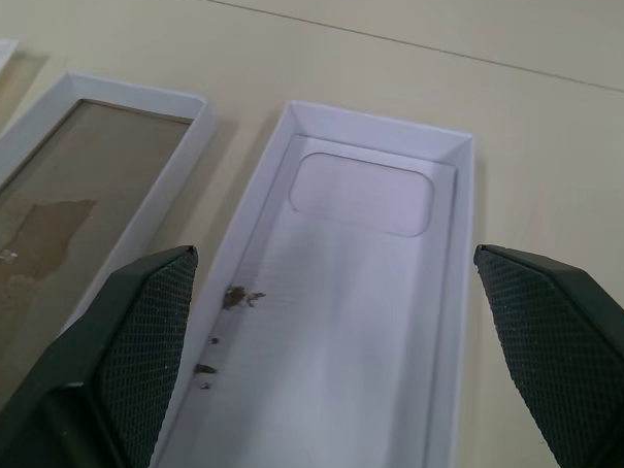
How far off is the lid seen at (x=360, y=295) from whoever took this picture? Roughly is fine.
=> The distance between the lens and the lid seen at (x=360, y=295) is 7 inches.
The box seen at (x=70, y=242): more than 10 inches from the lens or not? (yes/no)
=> no
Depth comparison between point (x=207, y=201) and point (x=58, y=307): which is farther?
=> Of point (x=207, y=201) and point (x=58, y=307), the one sitting further away is point (x=207, y=201).
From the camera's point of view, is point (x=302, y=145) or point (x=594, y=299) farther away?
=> Of point (x=594, y=299) and point (x=302, y=145), the one with the larger depth is point (x=302, y=145).
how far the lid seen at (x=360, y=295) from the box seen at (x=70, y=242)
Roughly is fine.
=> Straight-line distance, the lid seen at (x=360, y=295) to the box seen at (x=70, y=242): 6 inches.
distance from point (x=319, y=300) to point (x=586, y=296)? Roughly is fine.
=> Going straight from point (x=319, y=300) to point (x=586, y=296) covers 5 inches.
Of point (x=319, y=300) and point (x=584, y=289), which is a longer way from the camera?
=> Ranking point (x=319, y=300) and point (x=584, y=289) by depth, the farther comes out as point (x=319, y=300).
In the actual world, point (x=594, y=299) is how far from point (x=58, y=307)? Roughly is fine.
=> The estimated distance from point (x=58, y=307) to point (x=594, y=299) is 8 inches.
